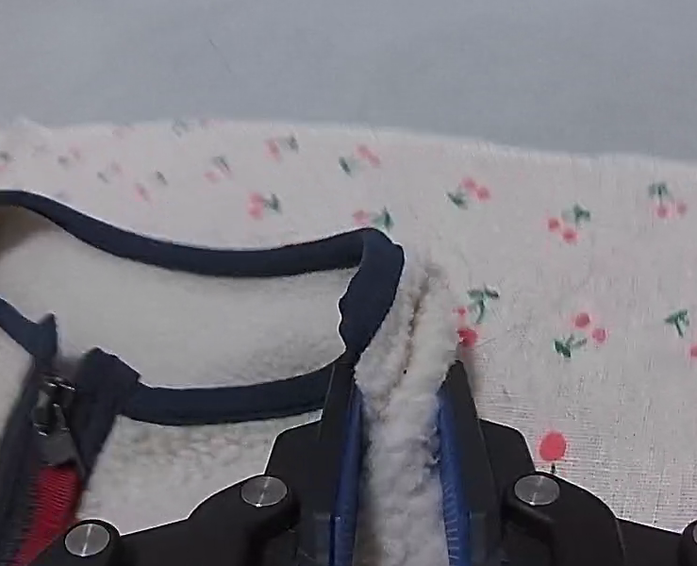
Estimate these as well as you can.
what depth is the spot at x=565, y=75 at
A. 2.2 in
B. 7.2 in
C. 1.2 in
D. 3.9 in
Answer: B.
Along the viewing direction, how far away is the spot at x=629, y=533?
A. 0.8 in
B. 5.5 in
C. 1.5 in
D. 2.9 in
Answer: D.
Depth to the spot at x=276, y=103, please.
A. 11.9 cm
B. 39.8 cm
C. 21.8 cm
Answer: C.
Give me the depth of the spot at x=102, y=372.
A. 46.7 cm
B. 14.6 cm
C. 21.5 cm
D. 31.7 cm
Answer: B.
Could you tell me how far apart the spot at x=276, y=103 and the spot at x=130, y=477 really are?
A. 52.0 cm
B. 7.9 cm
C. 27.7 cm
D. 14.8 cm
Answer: D.
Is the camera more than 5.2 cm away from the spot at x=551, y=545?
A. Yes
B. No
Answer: A.
